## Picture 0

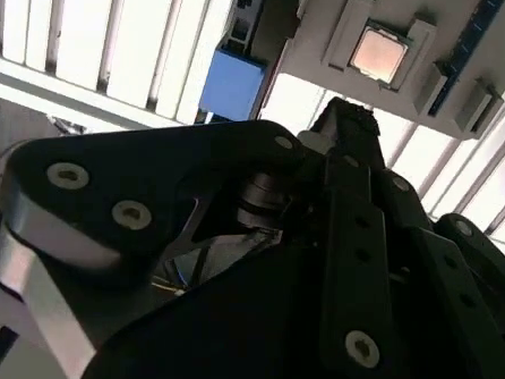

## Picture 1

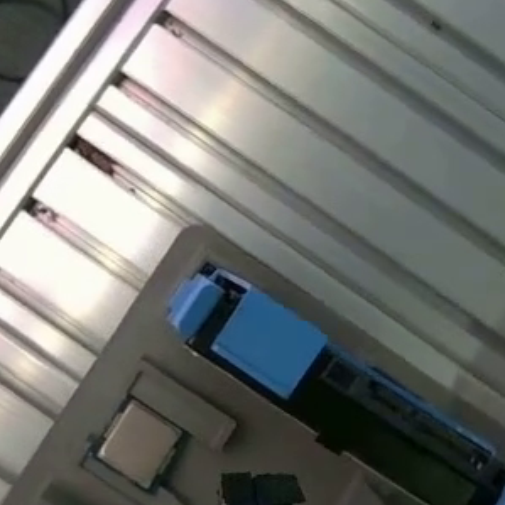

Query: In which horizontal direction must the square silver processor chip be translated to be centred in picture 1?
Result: Right.
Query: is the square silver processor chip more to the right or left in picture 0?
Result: Right.
